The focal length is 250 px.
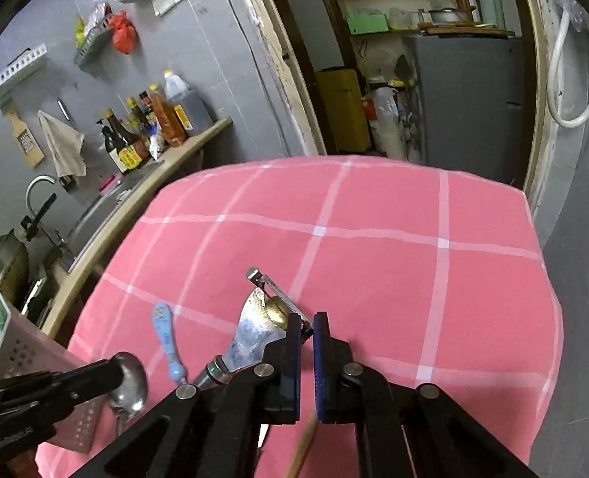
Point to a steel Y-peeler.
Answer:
(284, 298)

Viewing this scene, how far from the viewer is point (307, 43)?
1.372 meters

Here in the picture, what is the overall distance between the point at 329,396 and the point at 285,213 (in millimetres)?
190

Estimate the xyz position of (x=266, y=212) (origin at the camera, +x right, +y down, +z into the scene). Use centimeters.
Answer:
(-2.8, -2.6, 24.6)

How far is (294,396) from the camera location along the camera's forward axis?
6.7 cm

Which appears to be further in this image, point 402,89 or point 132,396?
point 402,89

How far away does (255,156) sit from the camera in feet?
2.704

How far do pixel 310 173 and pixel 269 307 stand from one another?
0.570 feet

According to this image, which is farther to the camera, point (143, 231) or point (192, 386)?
point (143, 231)

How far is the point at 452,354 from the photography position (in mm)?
118

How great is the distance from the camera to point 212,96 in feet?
2.256

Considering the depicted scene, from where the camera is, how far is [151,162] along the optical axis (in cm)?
73.5

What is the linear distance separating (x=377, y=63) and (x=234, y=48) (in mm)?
1366

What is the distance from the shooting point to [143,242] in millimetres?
302

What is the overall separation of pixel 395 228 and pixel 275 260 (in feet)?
0.341

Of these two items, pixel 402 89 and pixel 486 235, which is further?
pixel 402 89

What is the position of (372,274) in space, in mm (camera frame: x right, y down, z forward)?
(57, 26, 175)

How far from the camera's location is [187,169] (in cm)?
70.9
